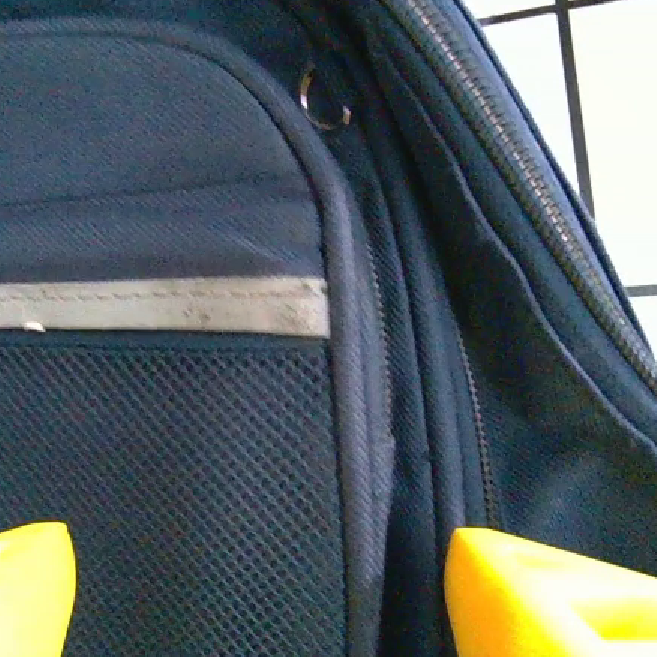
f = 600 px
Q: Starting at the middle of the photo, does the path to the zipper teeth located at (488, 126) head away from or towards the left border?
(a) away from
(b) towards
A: a
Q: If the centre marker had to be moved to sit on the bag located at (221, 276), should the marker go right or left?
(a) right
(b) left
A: b
